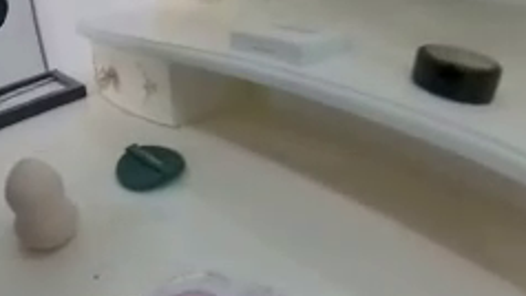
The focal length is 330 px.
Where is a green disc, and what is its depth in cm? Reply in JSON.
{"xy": [151, 166], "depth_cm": 25.2}
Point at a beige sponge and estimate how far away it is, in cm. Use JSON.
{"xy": [34, 204], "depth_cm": 17.5}
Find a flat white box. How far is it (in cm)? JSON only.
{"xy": [286, 40], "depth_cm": 20.4}
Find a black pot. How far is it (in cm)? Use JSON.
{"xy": [458, 74], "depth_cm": 15.0}
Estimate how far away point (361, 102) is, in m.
0.166
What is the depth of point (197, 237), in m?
0.204
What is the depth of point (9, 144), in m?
0.306
